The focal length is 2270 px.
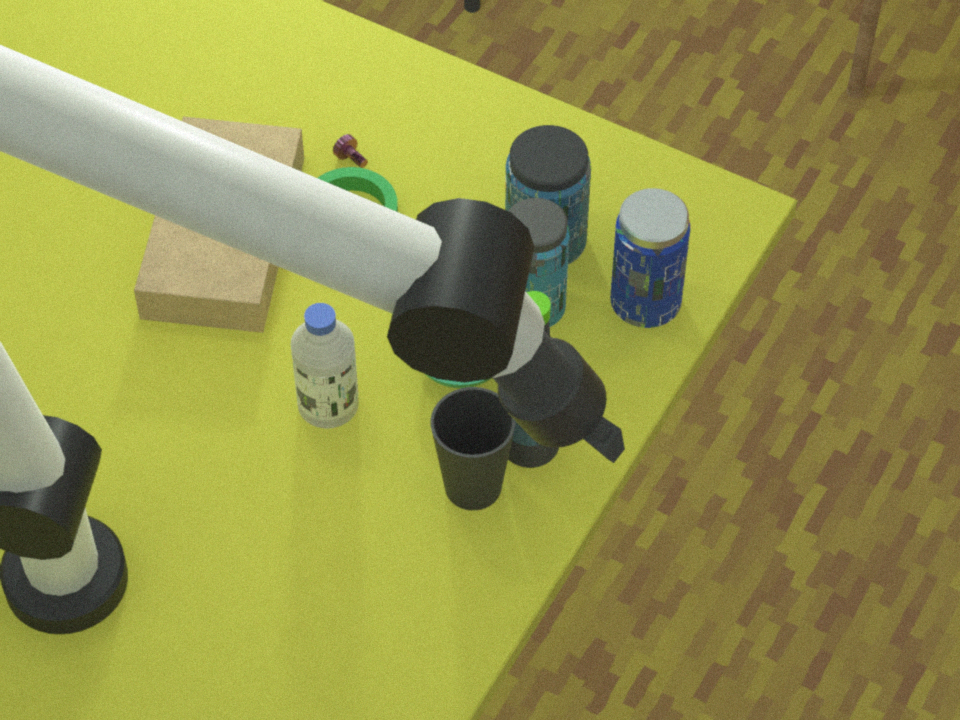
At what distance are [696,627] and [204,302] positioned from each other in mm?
1151

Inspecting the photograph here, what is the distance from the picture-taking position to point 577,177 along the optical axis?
229.3cm

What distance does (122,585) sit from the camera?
2155 millimetres

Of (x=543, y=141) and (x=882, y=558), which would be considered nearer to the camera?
(x=543, y=141)

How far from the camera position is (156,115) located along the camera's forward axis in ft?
5.185

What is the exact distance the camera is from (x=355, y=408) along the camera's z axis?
2286 mm

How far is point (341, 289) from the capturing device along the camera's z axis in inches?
63.24

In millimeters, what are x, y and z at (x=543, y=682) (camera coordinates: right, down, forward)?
(88, 449, 3159)

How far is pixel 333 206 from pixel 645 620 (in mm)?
1732

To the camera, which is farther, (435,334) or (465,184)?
(465,184)

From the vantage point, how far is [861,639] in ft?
10.493

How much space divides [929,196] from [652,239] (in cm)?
154.3

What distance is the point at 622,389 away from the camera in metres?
2.310

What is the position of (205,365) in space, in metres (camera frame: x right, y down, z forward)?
(-0.281, 0.006, 2.328)

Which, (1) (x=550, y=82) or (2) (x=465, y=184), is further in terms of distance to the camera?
(1) (x=550, y=82)

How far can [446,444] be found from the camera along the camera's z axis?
221.0 centimetres

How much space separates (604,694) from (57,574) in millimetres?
1219
